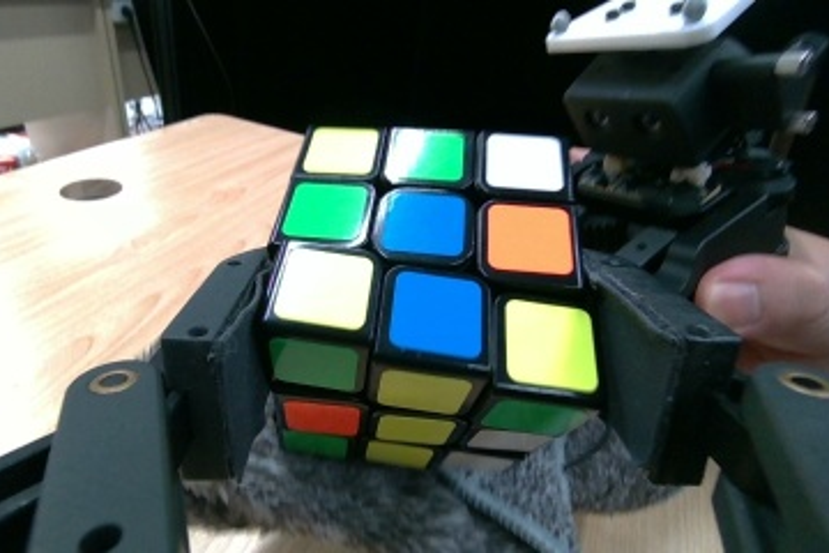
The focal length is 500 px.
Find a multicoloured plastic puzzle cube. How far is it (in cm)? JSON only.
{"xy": [427, 335], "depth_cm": 8.4}
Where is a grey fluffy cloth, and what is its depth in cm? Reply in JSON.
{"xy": [364, 505], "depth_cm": 16.2}
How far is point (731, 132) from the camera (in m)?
0.15
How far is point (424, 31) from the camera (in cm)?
107.3
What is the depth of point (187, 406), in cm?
7.4
